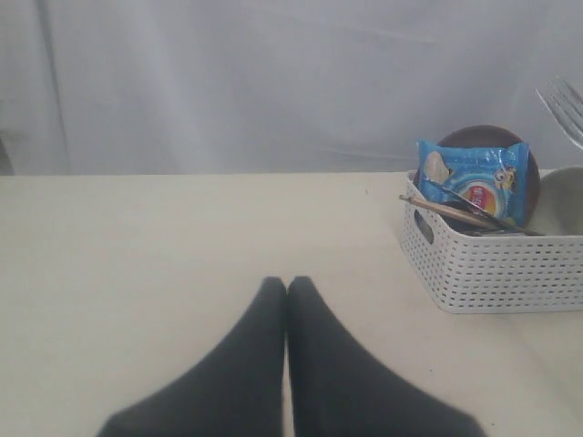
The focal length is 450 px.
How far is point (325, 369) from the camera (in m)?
0.075
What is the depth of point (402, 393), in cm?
6.5
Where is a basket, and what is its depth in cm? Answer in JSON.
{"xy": [472, 275], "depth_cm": 40.9}
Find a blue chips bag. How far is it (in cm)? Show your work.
Pixel: (486, 175)
Edge pixels: (419, 181), (525, 184)
Size in pixels = sqrt((525 - 419)^2 + (184 - 181)^2) = 106 px
Actual size ≈ 11.0 cm
Depth = focal length * actual size / size in pixels = 450 * 11.0 / 106 = 46.7 cm
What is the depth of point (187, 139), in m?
0.832
